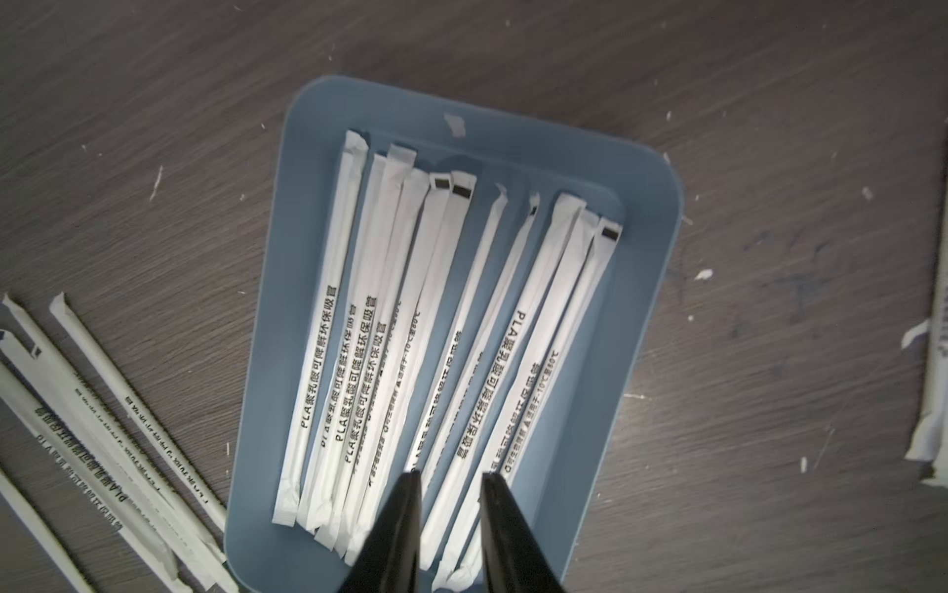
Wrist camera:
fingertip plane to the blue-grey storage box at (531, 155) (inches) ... 4.7
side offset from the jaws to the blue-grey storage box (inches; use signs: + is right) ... 1.4
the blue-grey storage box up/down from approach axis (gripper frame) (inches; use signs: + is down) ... -2.9
